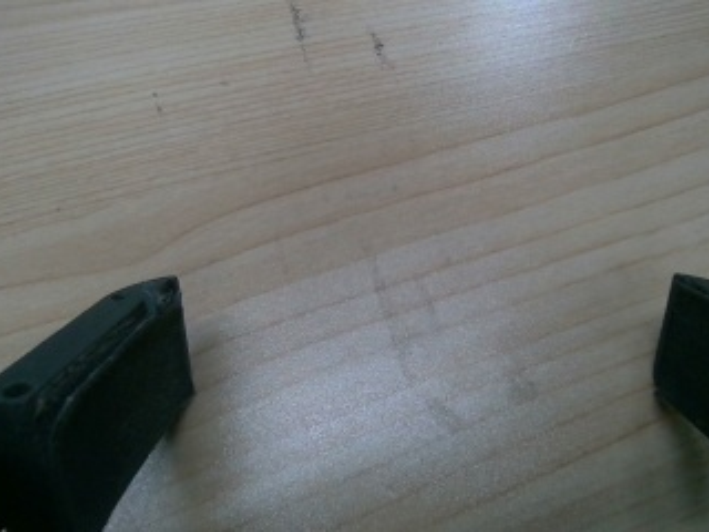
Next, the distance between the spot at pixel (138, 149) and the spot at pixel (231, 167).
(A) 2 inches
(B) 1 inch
(B)
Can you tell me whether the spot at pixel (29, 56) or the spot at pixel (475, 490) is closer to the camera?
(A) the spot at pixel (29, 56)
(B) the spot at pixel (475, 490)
(B)
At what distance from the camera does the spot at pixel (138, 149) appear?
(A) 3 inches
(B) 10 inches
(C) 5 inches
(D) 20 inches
(C)
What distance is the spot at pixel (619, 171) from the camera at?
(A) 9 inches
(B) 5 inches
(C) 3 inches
(B)
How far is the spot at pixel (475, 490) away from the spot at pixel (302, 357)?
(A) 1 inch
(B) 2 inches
(B)
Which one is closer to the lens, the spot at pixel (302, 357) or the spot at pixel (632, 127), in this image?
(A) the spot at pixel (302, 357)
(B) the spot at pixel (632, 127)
(A)
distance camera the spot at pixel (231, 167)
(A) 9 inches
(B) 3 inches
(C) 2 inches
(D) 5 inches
(D)
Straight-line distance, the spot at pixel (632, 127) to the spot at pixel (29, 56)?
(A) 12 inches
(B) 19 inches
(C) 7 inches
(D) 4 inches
(C)
